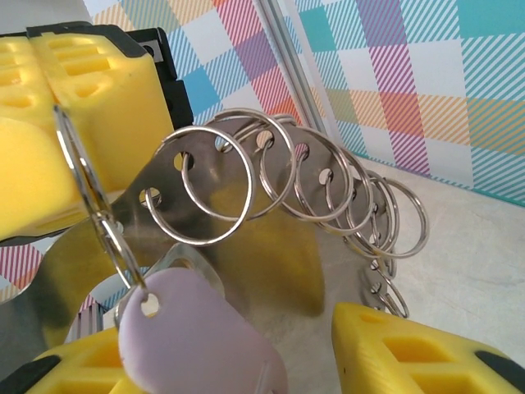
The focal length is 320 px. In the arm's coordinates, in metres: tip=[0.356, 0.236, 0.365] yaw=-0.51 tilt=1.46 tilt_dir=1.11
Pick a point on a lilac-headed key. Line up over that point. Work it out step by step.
Lilac-headed key: pixel (198, 336)
Where the gripper would land: (263, 319)
Offset right in the image ≈ -0.001 m
Offset up in the image ≈ -0.023 m
Image right, in the arm's axes = (cos(yaw), sin(yaw)) = (cos(-0.51), sin(-0.51)) = (0.873, -0.488)
Image up, in the arm's axes = (-sin(yaw), cos(yaw)) = (0.488, 0.873)
Move = offset right * image right + offset up * image up = -0.001 * (0.873, -0.488) + (-0.023) * (0.488, 0.873) = (-0.012, -0.020) m
Goal = tip + move = (0.356, 0.236) + (-0.012, -0.020) = (0.344, 0.216) m
Distance to move = sqrt((-0.012)^2 + (-0.020)^2) = 0.023 m
Lined up already (within 0.02 m)? 0.023 >= 0.02, so no
